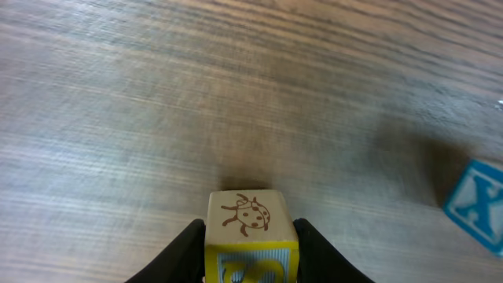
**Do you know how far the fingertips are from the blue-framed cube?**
Roughly 3.9 inches

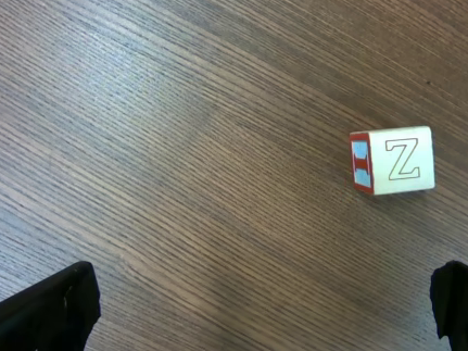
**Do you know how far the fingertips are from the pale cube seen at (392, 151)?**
Roughly 3.8 inches

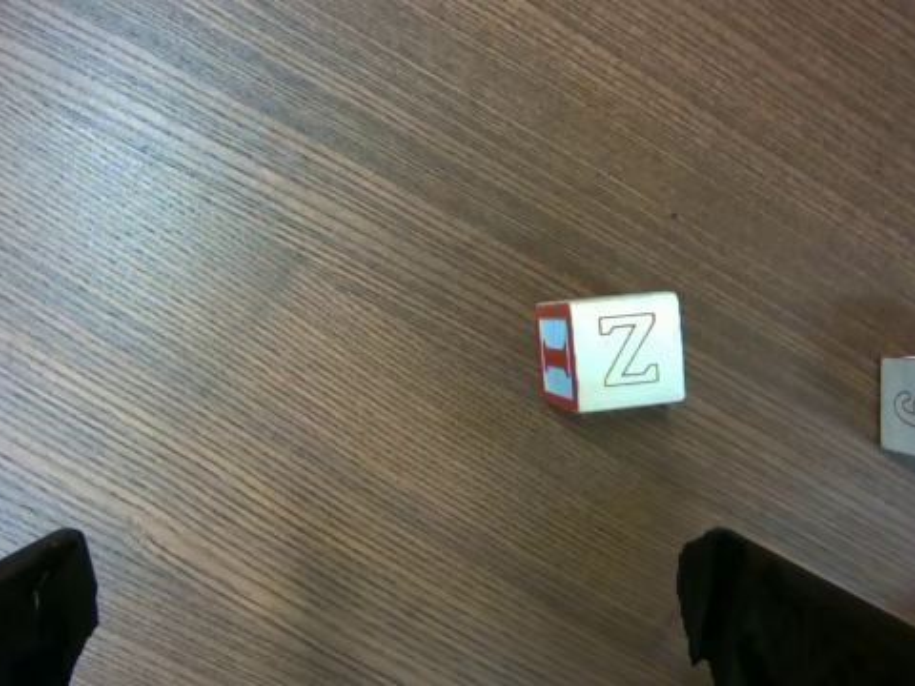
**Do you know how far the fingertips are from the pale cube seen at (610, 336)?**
Roughly 3.8 inches

